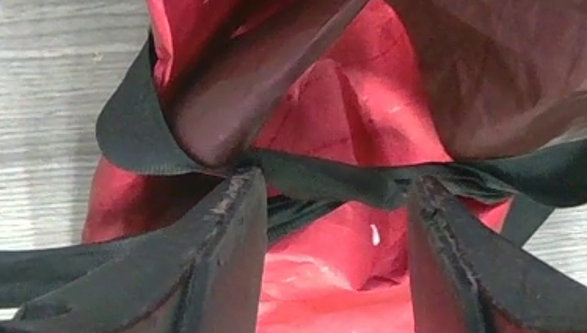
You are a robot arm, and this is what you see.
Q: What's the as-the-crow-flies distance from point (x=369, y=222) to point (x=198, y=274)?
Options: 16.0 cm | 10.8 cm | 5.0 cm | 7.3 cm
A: 10.8 cm
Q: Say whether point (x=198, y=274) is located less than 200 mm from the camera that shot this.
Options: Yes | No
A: Yes
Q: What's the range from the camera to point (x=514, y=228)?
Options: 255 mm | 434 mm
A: 255 mm
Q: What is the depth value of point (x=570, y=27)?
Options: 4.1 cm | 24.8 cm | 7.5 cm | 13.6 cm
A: 13.6 cm
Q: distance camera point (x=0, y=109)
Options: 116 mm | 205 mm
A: 205 mm
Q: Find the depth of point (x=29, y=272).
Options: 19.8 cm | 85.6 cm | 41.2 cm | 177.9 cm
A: 19.8 cm
